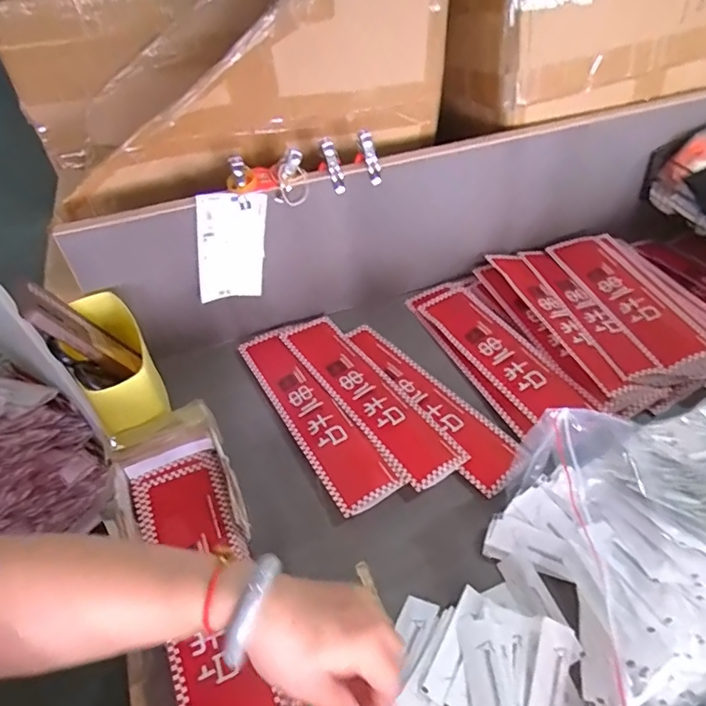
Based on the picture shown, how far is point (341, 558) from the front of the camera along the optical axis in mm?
487

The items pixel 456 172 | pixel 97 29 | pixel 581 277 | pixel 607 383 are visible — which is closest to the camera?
pixel 607 383

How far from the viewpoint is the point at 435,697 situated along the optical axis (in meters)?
0.39

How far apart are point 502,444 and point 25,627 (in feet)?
1.45

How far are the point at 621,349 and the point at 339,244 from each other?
352 millimetres

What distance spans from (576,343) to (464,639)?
0.35m

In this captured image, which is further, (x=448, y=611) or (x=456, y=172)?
(x=456, y=172)

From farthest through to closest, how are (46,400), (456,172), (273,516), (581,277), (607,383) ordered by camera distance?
(46,400), (581,277), (456,172), (607,383), (273,516)

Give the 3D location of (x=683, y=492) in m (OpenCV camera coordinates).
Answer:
(0.274, 0.116, 0.435)

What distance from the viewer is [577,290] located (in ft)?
2.27

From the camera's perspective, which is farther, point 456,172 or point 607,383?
point 456,172

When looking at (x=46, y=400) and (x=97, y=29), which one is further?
(x=46, y=400)

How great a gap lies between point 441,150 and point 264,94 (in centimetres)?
21.5

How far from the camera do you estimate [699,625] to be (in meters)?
0.37

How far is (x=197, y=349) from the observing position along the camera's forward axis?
0.67 m

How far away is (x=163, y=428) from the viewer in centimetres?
52.1

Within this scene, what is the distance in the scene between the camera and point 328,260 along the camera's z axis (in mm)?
653

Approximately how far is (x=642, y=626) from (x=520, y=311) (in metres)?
0.41

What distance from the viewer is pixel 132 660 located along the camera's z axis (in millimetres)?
430

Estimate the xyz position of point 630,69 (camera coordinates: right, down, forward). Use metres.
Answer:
(0.351, -0.358, 0.661)

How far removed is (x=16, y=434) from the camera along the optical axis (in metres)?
1.00

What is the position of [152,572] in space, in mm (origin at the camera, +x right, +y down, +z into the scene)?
(-129, 141, 336)

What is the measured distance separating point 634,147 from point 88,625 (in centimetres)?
79.7
